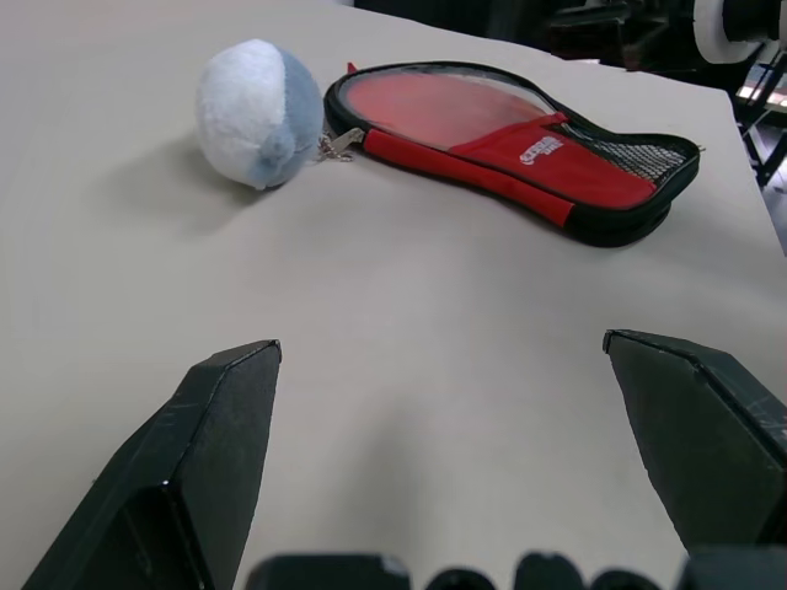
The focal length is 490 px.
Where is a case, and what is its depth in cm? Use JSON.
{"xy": [517, 145], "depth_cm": 30.8}
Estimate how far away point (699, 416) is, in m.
0.072
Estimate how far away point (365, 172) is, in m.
0.302
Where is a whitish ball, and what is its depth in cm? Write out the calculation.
Pixel: (258, 111)
Opposite edges: (260, 39), (260, 189)
Size in pixels = 189 - 39 = 150 px
Actual size ≈ 7.4 cm
Depth = focal length · actual size / size in pixels = 490 · 7.4 / 150 = 24.2 cm
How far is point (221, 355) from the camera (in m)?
0.087
